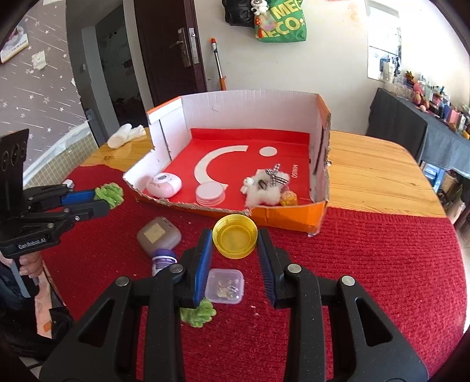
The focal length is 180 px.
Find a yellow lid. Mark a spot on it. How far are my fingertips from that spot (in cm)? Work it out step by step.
Where the fingertips would meet: pixel (235, 237), depth: about 12.9 cm
Yellow lid: pixel (235, 232), depth: about 12.4 cm
Ahead = object depth - fingertip depth = 12.4 - 12.9 = -0.5 cm
Right of the fingertips: about 0.0 cm
Down from the fingertips: about -0.5 cm
Straight-line distance = sqrt(ahead^2 + right^2 + down^2) = sqrt((-0.5)^2 + 0.0^2 + (-0.5)^2) = 0.7 cm
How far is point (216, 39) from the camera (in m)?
1.00
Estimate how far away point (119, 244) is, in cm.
20.5
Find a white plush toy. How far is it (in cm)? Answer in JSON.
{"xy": [265, 190], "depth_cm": 21.4}
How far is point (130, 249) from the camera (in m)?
0.20
